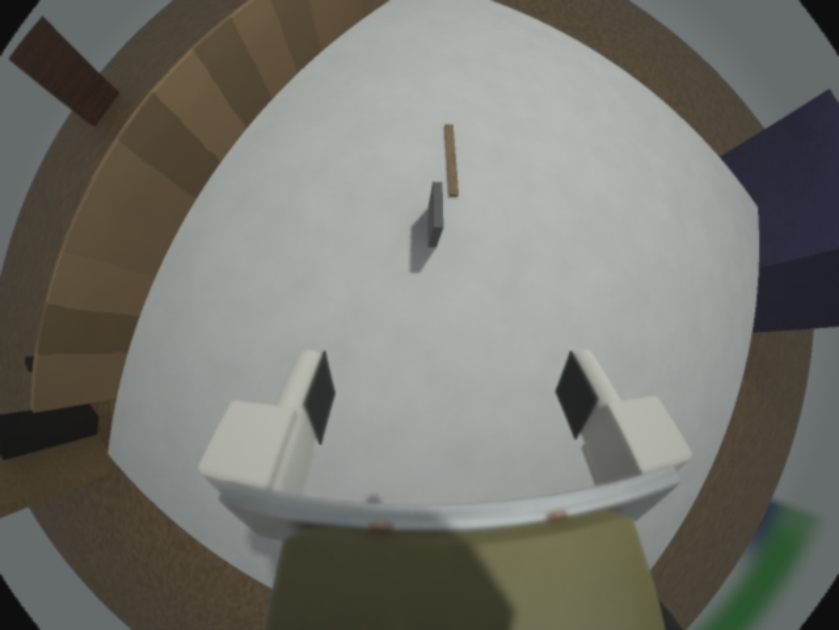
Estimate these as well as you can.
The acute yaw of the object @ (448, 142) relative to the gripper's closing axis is 89°.
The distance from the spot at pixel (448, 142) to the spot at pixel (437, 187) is 137 mm.
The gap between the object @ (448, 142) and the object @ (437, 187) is 26 mm.
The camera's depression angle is 85°.
